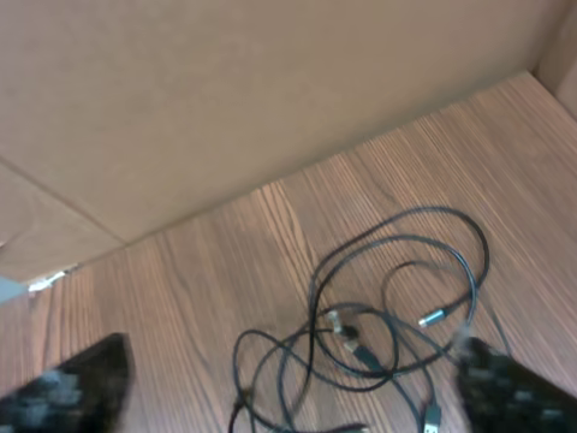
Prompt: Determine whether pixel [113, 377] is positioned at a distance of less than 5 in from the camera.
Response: Yes

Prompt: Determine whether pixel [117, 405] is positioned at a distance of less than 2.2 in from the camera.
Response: No

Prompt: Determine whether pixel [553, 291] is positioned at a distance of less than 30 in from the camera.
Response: Yes

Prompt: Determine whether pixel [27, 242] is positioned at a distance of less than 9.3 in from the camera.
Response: No

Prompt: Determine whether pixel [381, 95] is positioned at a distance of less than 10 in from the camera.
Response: No

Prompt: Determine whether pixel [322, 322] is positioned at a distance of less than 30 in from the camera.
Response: Yes

